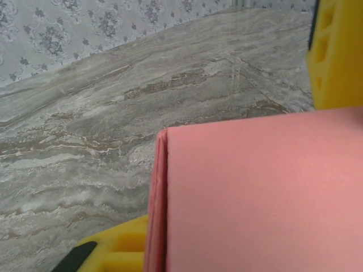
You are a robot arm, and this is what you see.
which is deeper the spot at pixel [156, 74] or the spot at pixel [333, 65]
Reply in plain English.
The spot at pixel [156, 74], by depth.
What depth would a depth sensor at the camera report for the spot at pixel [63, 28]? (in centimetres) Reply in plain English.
About 41cm from the camera.
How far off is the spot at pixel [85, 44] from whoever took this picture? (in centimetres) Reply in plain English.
Approximately 44cm.
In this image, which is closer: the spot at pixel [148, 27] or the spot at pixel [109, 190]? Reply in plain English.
Pretty sure it's the spot at pixel [109, 190].
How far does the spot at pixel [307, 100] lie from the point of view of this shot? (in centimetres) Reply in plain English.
It's 24cm away.
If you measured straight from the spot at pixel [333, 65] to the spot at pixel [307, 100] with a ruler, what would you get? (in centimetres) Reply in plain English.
Around 18cm, point to point.
